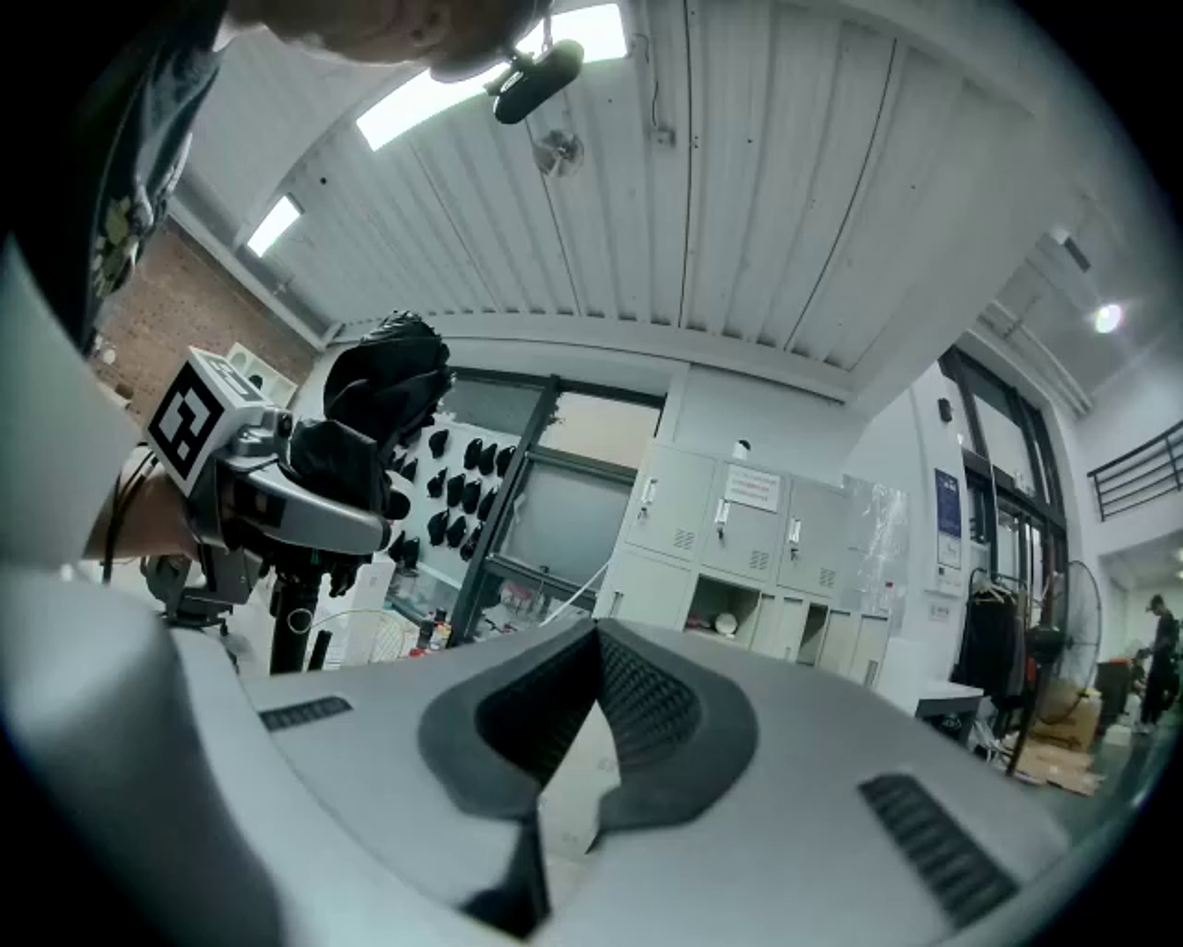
- How about the locker at pixel (x=675, y=481), does it exceed 11 centimeters across?
- yes
- I need the length of the locker at pixel (x=675, y=481). Report lengths in cm. No need to be exact.
- 39 centimeters
